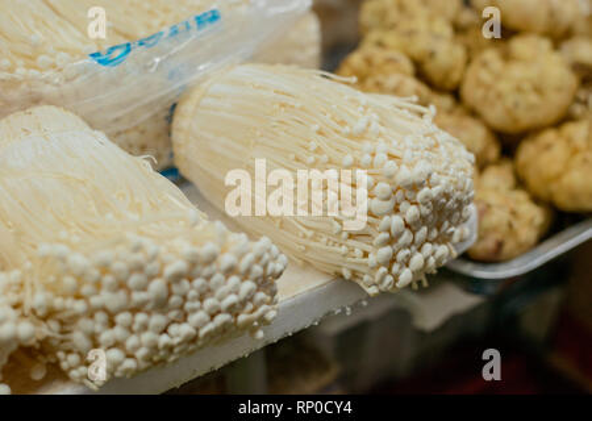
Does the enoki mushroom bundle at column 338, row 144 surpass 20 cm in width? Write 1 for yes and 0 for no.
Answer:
0
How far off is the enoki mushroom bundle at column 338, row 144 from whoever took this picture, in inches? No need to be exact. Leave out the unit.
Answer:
14
